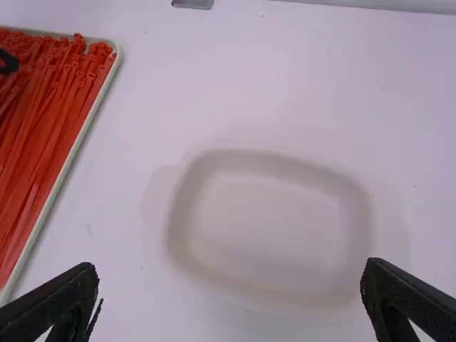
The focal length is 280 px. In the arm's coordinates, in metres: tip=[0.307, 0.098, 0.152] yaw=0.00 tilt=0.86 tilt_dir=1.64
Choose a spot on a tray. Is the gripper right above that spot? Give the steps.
Tray: at (15, 278)
Going straight down, the gripper lands at: (246, 287)
Offset right in the image ≈ -0.236 m
Offset up in the image ≈ 0.008 m
Image right, in the arm's axes = (cos(yaw), sin(yaw)) = (cos(0.00), sin(0.00)) = (1.000, 0.000)
Image up, in the arm's axes = (-sin(yaw), cos(yaw)) = (0.000, 1.000)
Move = offset right × image right + offset up × image up = -0.236 × (1.000, 0.000) + 0.008 × (0.000, 1.000) = (-0.236, 0.008) m
Goal = tip + move = (0.307, 0.098) + (-0.236, 0.008) = (0.071, 0.106) m
Distance to move = √((-0.236)² + 0.008²) = 0.236 m
Lined up (within 0.02 m)? 0.236 ≥ 0.02, so no
